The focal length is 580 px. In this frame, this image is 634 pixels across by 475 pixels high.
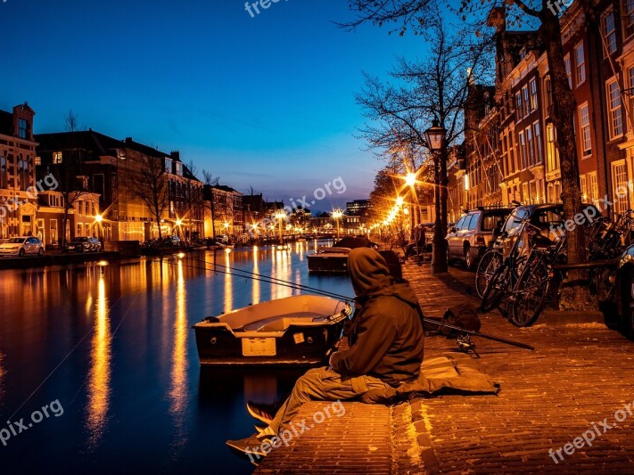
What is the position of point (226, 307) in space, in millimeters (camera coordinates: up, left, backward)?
(-1818, 2346, -15060)

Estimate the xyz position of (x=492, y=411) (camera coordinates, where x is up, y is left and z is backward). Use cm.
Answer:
(-146, -147, -488)

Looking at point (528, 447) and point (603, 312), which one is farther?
point (603, 312)

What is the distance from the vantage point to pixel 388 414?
4.93 meters

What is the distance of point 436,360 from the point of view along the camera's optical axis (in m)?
5.98

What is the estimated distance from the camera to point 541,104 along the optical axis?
113 feet

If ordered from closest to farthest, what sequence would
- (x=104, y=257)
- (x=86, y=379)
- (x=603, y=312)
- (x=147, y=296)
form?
(x=86, y=379) < (x=603, y=312) < (x=147, y=296) < (x=104, y=257)

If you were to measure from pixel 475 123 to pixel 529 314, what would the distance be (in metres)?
36.5

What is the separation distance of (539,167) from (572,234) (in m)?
27.3

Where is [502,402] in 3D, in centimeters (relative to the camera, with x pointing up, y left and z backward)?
(-146, -164, -514)

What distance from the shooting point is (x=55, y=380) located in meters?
7.97

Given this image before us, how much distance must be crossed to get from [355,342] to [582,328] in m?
5.45

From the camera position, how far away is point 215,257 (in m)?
41.7

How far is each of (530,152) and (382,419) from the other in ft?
118

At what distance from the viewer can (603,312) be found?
9.80 m

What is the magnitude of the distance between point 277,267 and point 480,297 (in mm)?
20058

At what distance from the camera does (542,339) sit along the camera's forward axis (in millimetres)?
8008

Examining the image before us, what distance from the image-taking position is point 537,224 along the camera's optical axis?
43.4 ft

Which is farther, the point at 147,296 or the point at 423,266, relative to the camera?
the point at 423,266

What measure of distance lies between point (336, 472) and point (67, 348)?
771 centimetres

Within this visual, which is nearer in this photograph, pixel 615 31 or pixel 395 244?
pixel 615 31

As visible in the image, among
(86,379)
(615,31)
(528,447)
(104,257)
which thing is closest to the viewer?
(528,447)

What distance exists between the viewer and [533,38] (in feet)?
38.6
